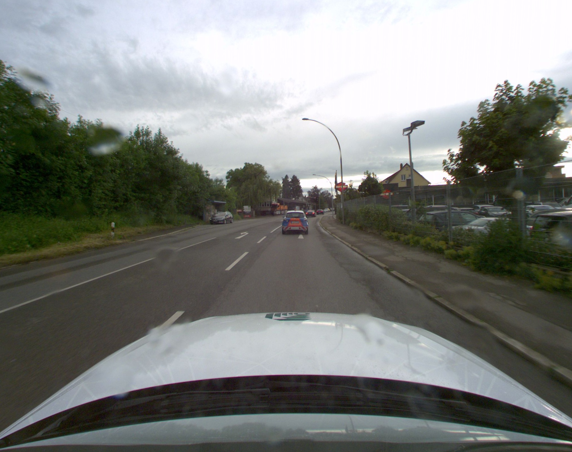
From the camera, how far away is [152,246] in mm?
12183

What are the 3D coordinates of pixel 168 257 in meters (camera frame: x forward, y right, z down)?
(9.26, -3.96, 1.02)

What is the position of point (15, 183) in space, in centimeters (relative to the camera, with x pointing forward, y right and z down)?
(1266, -1276, -201)

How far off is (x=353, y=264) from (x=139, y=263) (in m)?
6.33

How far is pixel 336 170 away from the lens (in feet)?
156

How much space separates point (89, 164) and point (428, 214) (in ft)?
62.1

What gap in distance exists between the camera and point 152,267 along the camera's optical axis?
24.6 ft

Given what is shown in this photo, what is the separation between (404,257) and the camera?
802 cm

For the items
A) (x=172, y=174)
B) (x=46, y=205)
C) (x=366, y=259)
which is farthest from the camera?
(x=172, y=174)

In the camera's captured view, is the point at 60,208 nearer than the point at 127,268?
No

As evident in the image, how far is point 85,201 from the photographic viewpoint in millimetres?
16924

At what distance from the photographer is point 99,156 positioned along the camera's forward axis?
55.2ft

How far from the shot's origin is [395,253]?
8742 mm

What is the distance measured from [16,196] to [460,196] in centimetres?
1872

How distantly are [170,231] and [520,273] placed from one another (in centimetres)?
1992

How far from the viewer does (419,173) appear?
63.4m

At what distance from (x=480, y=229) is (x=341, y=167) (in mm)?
20163

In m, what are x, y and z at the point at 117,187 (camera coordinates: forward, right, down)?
(19.47, -12.20, -2.79)

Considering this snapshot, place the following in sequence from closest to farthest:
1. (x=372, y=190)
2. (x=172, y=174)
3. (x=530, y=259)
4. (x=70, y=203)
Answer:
(x=530, y=259)
(x=70, y=203)
(x=172, y=174)
(x=372, y=190)

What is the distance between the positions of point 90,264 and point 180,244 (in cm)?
474

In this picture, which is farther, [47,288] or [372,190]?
[372,190]

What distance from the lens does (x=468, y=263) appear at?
6565 millimetres

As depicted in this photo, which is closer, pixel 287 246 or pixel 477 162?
pixel 477 162
